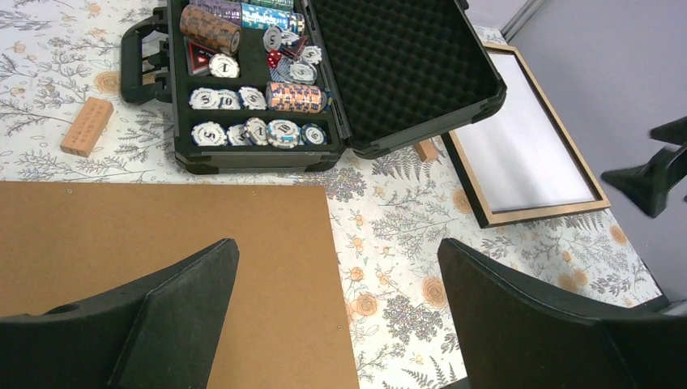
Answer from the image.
[request] Measured only along the gripper's pointing direction, how far away from the fingertips is the poker chips? Use meters. Format: JSON
[reply] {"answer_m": 0.259}
[request] find the forward offset of the black case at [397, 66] from the fingertips along the gripper's axis
Use meters. Format: JSON
[reply] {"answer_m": 0.379}
[request] Should the TCP slide left or right to align with the black case? Format: JSON
[reply] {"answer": "right"}
[request] How far should the hand move laterally to line up with the poker chips? Use meters. Format: JSON Positive means left.
[reply] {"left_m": 0.074}
